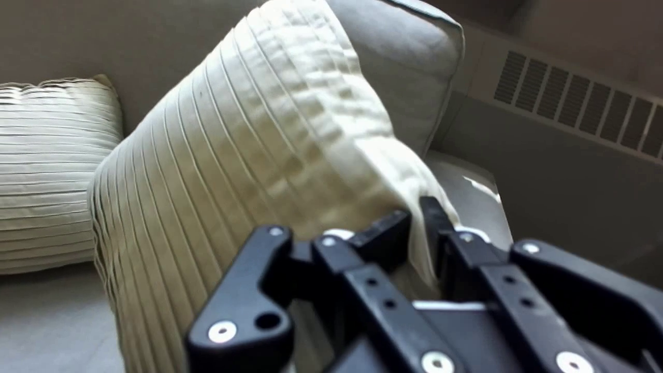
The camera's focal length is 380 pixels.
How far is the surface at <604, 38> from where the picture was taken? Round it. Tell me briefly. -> Close to 81 cm.
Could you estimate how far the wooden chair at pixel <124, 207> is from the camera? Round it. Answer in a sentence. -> The camera can't see the wooden chair from here.
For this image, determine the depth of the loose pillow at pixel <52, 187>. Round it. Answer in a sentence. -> It's 47 cm away.
